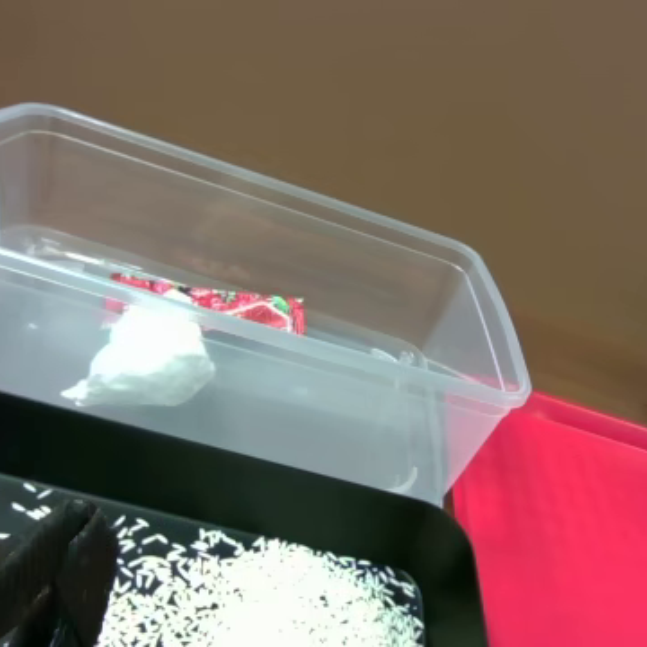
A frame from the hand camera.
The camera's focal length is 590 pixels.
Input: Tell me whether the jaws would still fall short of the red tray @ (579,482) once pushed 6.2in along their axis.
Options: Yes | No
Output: Yes
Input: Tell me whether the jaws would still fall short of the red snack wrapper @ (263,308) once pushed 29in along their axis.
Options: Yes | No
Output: No
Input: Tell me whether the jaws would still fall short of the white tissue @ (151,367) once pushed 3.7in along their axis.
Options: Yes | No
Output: Yes
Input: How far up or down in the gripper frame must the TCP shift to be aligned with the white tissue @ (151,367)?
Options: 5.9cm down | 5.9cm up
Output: 5.9cm down
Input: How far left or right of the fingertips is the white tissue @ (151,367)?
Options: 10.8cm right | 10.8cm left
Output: 10.8cm left
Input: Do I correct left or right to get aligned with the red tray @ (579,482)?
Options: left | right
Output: right
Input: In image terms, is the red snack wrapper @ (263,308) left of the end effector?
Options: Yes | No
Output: Yes
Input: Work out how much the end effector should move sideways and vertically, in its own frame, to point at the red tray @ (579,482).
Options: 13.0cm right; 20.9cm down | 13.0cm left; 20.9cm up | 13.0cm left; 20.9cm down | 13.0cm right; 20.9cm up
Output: 13.0cm right; 20.9cm down
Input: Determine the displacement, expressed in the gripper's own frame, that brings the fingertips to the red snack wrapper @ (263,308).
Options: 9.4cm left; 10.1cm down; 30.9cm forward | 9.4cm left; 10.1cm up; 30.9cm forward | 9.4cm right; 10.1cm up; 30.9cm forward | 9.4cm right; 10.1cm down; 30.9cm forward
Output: 9.4cm left; 10.1cm down; 30.9cm forward
